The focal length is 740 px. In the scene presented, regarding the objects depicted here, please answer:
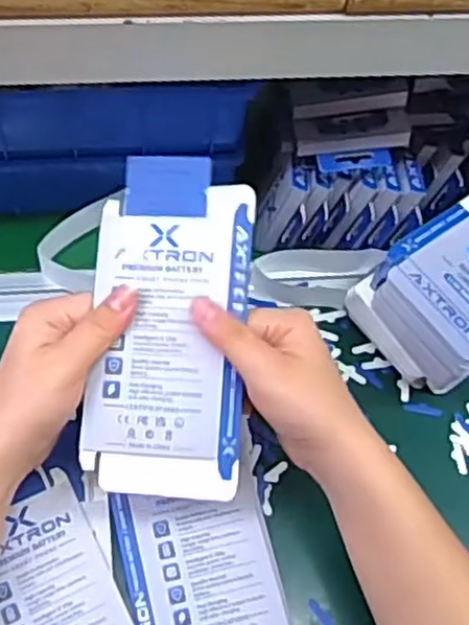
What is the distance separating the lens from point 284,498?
18.80 inches

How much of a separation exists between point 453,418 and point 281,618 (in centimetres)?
18.5

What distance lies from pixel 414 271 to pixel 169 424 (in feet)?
0.624

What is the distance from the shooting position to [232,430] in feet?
1.330

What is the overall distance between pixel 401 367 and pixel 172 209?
0.203 m

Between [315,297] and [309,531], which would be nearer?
[309,531]

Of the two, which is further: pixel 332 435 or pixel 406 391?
pixel 406 391

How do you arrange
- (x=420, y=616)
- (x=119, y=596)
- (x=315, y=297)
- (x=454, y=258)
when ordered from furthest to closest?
1. (x=315, y=297)
2. (x=454, y=258)
3. (x=119, y=596)
4. (x=420, y=616)

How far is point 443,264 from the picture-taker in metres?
0.486

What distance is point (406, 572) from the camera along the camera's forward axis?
0.392m

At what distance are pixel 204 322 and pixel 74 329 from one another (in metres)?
0.073

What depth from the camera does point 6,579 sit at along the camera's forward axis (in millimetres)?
425

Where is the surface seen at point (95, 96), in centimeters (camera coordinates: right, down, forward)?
(-9.2, -14.2, 49.1)

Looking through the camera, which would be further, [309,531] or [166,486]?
[309,531]

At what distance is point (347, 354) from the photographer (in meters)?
0.536

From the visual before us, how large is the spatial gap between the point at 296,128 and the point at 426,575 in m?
0.288

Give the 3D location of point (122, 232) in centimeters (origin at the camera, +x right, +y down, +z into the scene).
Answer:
(-6.5, -4.6, 42.6)

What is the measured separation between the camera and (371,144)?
50.2cm

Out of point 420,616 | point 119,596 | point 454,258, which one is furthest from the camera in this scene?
point 454,258

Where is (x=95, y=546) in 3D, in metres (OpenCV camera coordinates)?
(-0.086, 0.144, 0.444)

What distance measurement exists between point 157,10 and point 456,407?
0.327 meters

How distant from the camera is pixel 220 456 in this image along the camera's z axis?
0.402m

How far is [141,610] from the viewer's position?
0.429 meters
